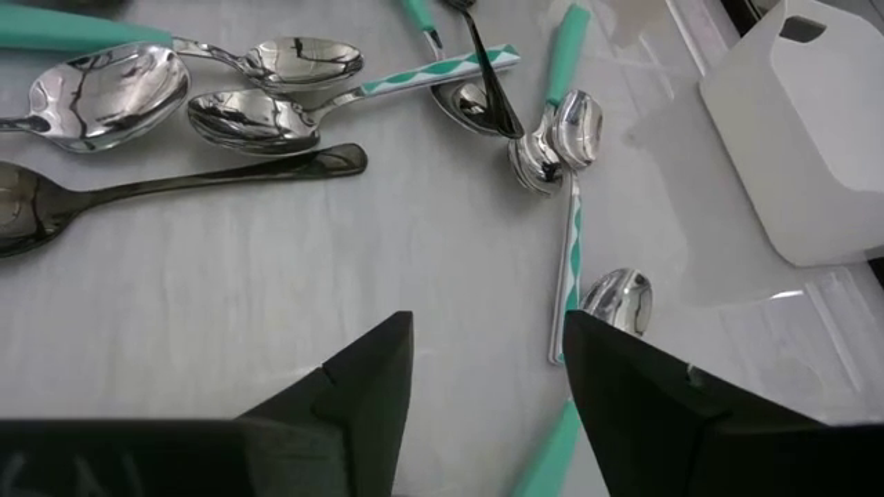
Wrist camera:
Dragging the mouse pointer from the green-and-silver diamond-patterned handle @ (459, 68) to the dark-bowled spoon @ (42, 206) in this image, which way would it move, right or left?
left

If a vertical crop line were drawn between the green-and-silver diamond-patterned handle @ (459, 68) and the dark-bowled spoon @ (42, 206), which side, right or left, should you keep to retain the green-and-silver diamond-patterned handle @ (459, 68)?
right

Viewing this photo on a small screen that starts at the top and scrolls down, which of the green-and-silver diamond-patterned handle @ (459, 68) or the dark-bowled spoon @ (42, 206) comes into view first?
the green-and-silver diamond-patterned handle

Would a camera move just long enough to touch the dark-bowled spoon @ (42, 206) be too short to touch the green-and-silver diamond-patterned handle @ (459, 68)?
yes

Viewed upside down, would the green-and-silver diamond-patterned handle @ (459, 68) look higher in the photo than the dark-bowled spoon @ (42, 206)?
no

